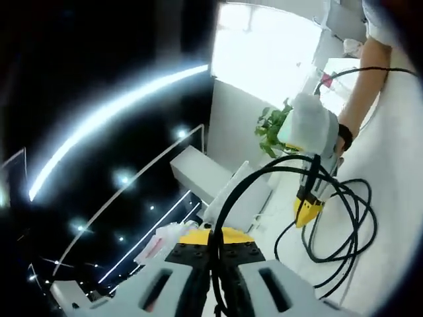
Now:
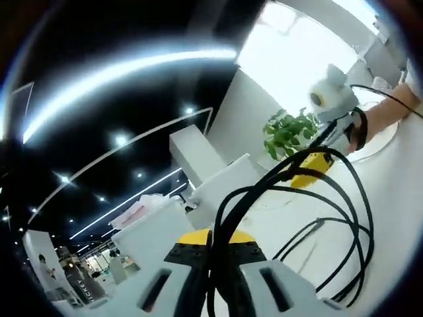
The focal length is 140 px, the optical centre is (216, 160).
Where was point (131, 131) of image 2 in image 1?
[133, 166]
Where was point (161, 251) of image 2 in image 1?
hidden
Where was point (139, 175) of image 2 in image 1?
[151, 207]
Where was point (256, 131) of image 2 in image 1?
[249, 136]
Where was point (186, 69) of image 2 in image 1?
[166, 94]
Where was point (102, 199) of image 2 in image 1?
[121, 239]
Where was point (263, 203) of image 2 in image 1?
[272, 207]
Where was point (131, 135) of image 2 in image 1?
[134, 170]
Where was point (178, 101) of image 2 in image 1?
[169, 127]
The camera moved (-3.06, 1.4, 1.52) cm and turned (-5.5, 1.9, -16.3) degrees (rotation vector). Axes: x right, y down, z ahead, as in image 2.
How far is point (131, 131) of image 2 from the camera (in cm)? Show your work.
Match in image 1: (133, 166)
Lens distortion: too large to triangulate
Depth ≈ 250.3 cm
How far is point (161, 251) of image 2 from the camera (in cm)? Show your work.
Match in image 1: hidden, so can't triangulate
Depth ≈ 51.9 cm
